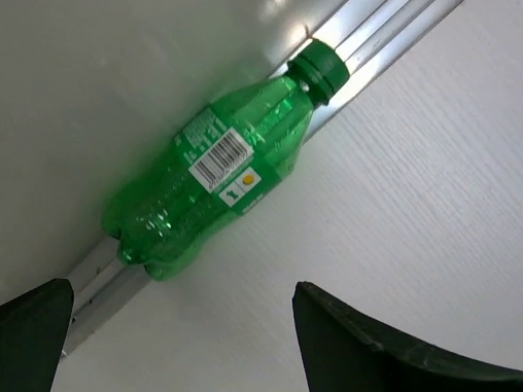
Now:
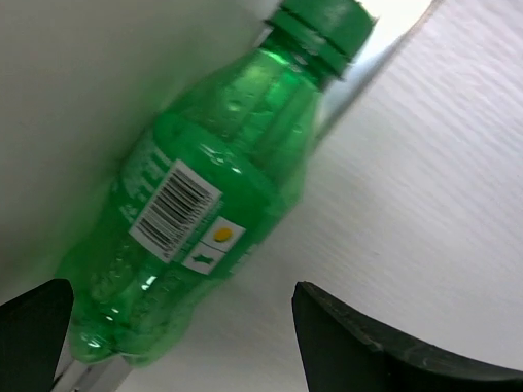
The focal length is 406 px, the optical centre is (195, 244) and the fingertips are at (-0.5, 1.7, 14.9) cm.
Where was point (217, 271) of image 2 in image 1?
[237, 206]
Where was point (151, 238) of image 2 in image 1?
[203, 174]
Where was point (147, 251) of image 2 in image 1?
[197, 183]
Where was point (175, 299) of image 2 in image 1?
[204, 222]
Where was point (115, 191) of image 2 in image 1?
[178, 145]
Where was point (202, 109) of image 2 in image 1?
[246, 102]
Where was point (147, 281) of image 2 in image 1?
[192, 201]
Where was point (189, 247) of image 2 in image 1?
[226, 184]
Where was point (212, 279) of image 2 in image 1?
[232, 212]
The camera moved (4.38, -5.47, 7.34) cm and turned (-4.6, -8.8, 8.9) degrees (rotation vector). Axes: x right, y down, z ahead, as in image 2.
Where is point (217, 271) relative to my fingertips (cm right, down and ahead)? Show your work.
Same point in image 1: (237, 206)
Lens distortion: small
Corrected for the turn = (237, 206) rotated by (4.6, 8.8, -8.9) degrees = (293, 160)
Parallax in y = 160 - 271 = -111 px
Pixels from centre = 160 - 244 = -84 px
Depth = (focal length * move down - pixels from centre * move ahead) / parallax = (406 * (-5.47) - (-84) * 7.34) / (-111) = (-2220.82 - (-616.56)) / (-111) = -1604.26 / (-111) = 14.5 cm
Right of the camera = (x - centre x) * depth / focal length = (217 - 195) * 14.5 / 406 = 0.8 cm
Down from the camera = (y - centre y) * depth / focal length = (271 - 244) * 14.5 / 406 = 1.0 cm
From the fingertips = (right, down, depth) - fingertips = (0.8, 1.0, 14.5) - (-0.5, 1.7, 14.9) = (1.3, -0.7, -0.4) cm
Between the fingers? yes
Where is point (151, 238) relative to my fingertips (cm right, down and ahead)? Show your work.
Same point in image 1: (203, 174)
Lens distortion: small
Corrected for the turn = (203, 174) rotated by (4.6, 8.8, -8.9) degrees = (253, 133)
Parallax in y = 133 - 238 = -105 px
Pixels from centre = 133 - 244 = -111 px
Depth = (focal length * move down - pixels from centre * move ahead) / parallax = (406 * (-5.47) - (-111) * 7.34) / (-105) = (-2220.82 - (-814.74)) / (-105) = -1406.08 / (-105) = 13.4 cm
Right of the camera = (x - centre x) * depth / focal length = (151 - 195) * 13.4 / 406 = -1.5 cm
Down from the camera = (y - centre y) * depth / focal length = (238 - 244) * 13.4 / 406 = -0.2 cm
From the fingertips = (right, down, depth) - fingertips = (-1.5, -0.2, 13.4) - (-0.5, 1.7, 14.9) = (-1.0, -1.9, -1.5) cm
Between the fingers? no
